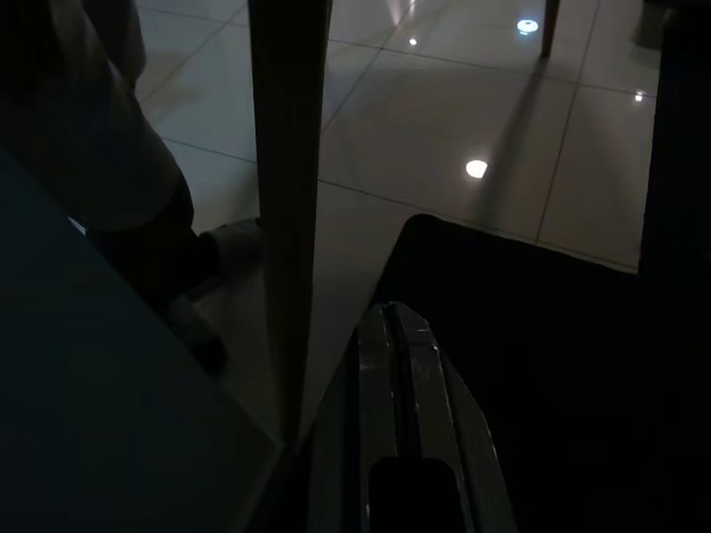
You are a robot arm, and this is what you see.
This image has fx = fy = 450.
* **the spot at pixel (459,463)–the spot at pixel (376,197) distance (centimeters):** 95.0
* **the spot at pixel (427,331) depth (centimeters):** 9.2
* **depth to the spot at pixel (208,305) (centimeters):** 87.5
